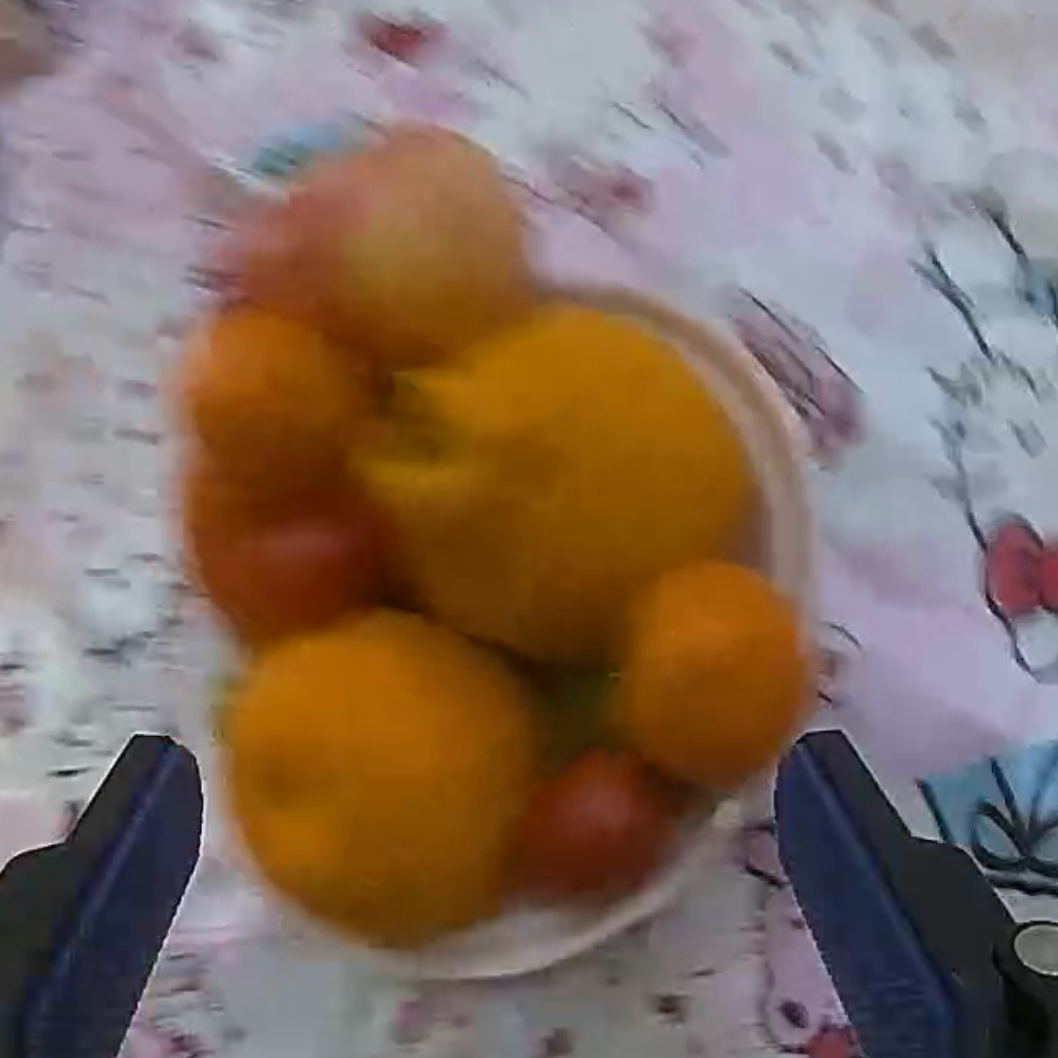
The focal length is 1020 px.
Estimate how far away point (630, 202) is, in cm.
31.0
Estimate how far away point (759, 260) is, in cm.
27.8
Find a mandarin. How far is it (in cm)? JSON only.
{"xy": [710, 653], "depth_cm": 18.9}
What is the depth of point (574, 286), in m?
0.29
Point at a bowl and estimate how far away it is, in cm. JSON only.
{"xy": [782, 447], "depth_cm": 23.6}
